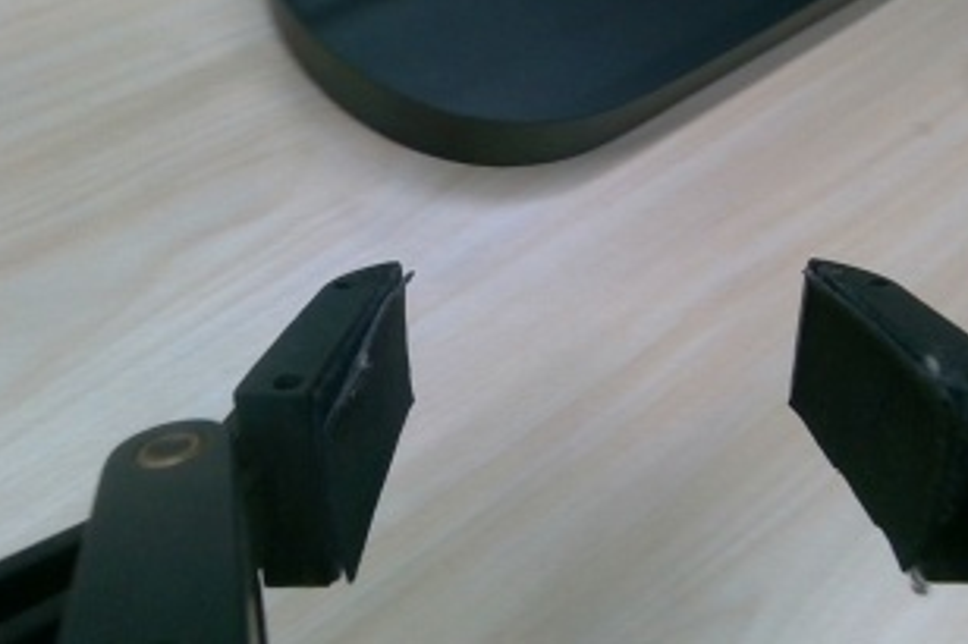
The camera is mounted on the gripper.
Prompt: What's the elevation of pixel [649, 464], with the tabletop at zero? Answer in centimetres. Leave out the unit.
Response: 0.0

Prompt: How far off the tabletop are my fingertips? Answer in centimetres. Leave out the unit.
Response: 8.8

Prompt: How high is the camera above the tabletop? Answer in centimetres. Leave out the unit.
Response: 19.3

